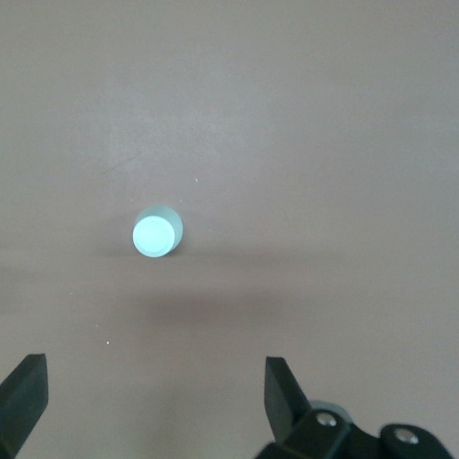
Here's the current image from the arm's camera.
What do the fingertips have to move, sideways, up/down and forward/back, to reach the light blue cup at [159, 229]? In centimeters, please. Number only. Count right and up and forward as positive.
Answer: (-1.9, 2.4, 33.3)
